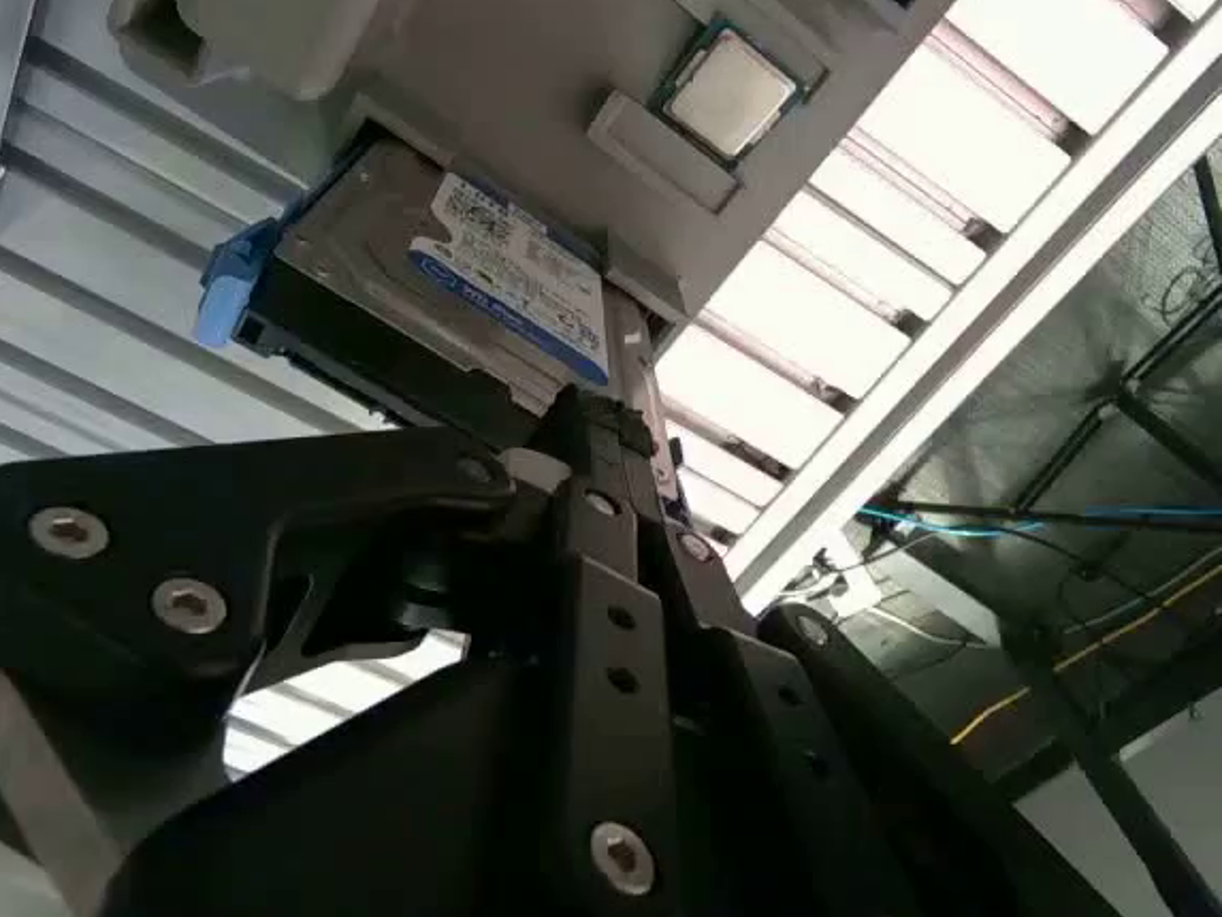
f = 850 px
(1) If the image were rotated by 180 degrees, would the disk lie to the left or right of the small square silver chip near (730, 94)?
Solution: right
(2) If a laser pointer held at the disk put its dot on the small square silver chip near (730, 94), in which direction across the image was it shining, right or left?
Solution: right
